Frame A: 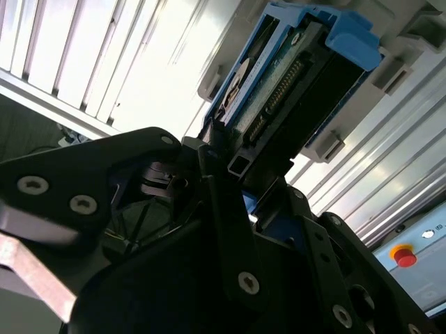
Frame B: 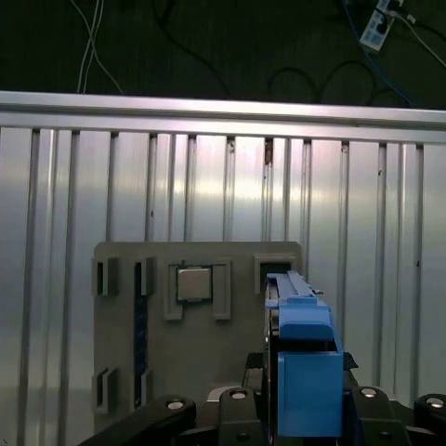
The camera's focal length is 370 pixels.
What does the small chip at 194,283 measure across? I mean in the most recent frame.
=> Somewhere near 32 mm.
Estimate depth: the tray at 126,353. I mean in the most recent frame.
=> Its depth is about 361 mm.
